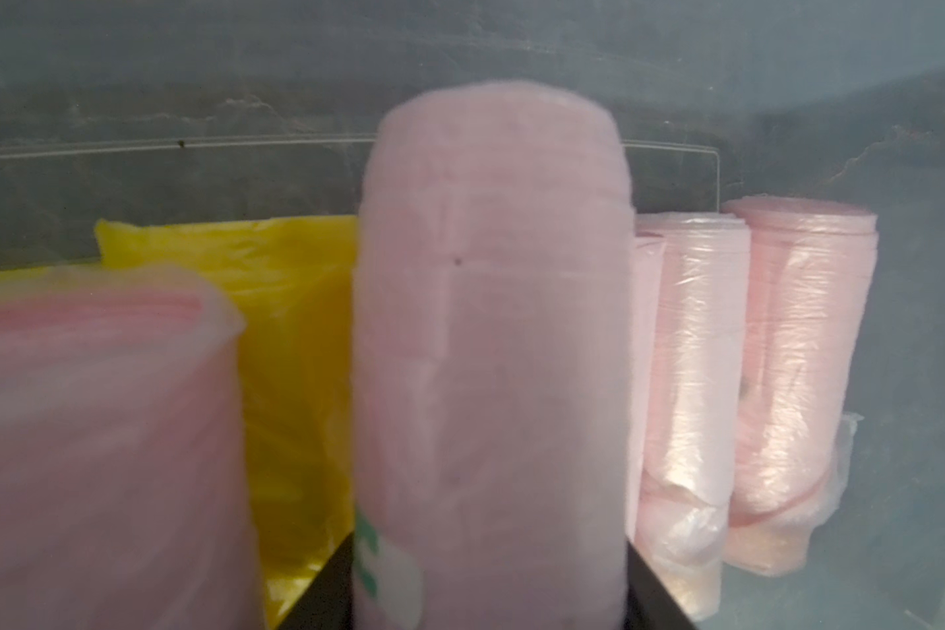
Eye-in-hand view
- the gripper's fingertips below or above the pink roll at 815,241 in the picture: Below
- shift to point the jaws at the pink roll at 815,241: Right 109 mm, then up 41 mm
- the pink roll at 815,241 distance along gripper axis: 73 mm
